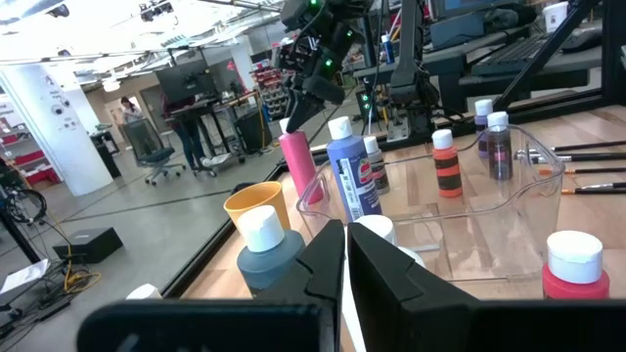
For point (6, 116) versus point (382, 291), the deeper object is point (6, 116).
From the viewpoint of this photo, point (61, 110) is 3.77 m away.
From where the picture was taken, point (102, 127) is about 4.32 m away.
The depth of point (489, 24) is 1.14 m.
In camera coordinates, point (95, 71) has a depth of 4.20 m.
The image puts point (567, 126) at a depth of 0.57 m.
The 3D distance between point (61, 110) and point (567, 126) comes to 4.81 m.
